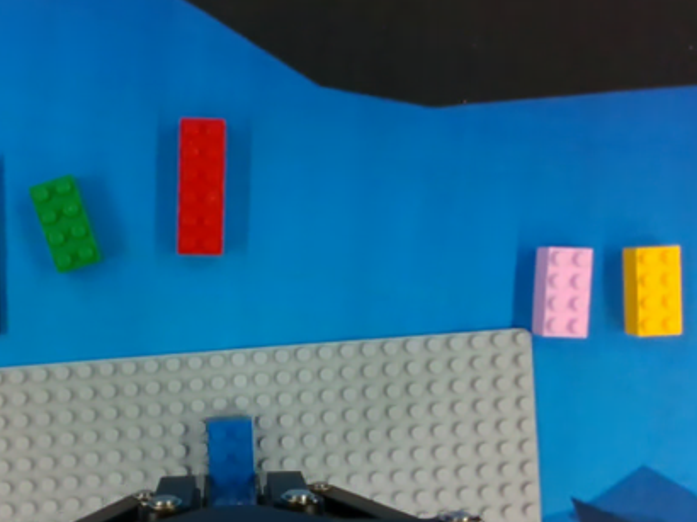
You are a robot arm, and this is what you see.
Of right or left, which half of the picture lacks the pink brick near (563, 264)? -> Left
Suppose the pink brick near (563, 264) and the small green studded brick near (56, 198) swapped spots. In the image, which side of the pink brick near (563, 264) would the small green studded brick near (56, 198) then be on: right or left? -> Right
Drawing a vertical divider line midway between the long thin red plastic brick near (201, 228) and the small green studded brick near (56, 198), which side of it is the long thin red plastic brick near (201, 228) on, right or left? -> Right
